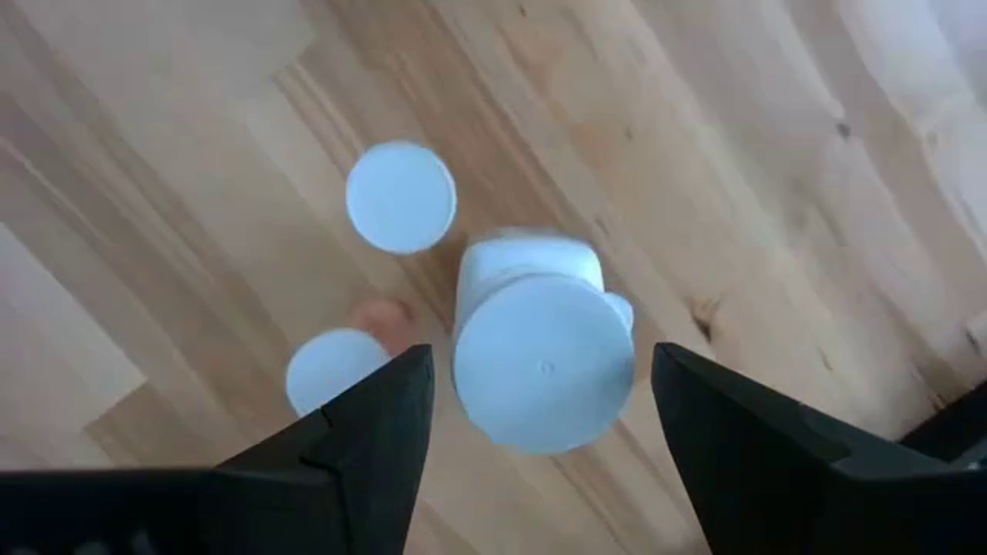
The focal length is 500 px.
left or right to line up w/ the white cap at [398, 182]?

Left

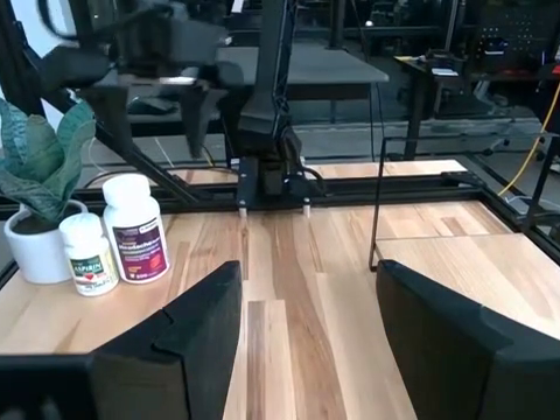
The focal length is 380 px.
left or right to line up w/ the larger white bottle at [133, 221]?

Left

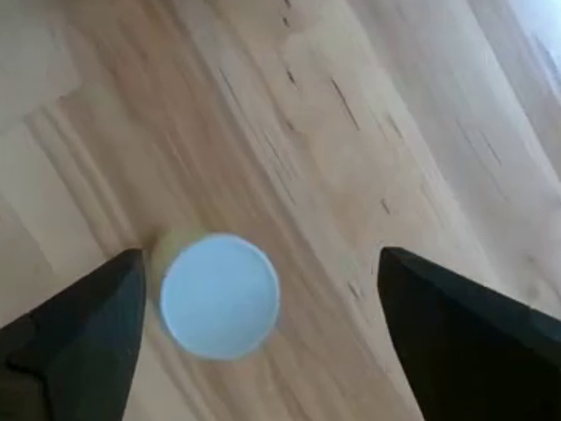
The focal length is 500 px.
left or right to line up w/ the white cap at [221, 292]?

Left

